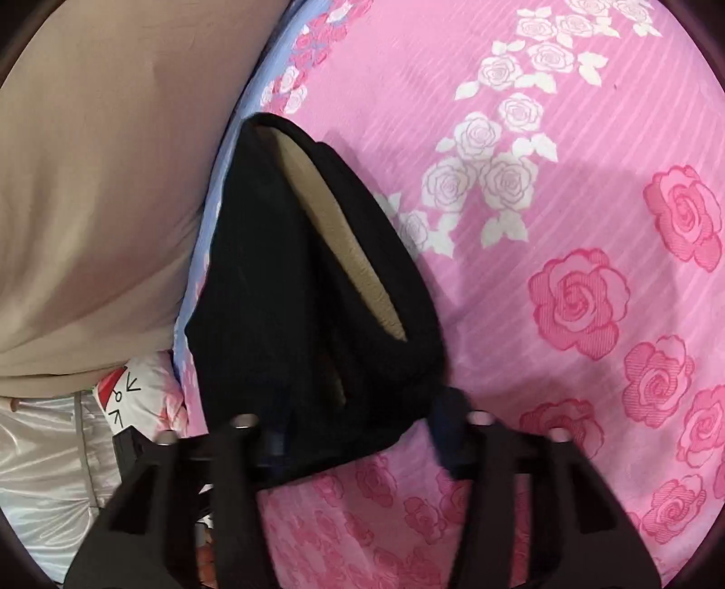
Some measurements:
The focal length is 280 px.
camera-to-point at [500, 446] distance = 63 millimetres
line length the point at [162, 259] to the point at [433, 267] = 485 millimetres
range to the point at [162, 259] = 413 millimetres
the point at [552, 137] depth value = 78 millimetres
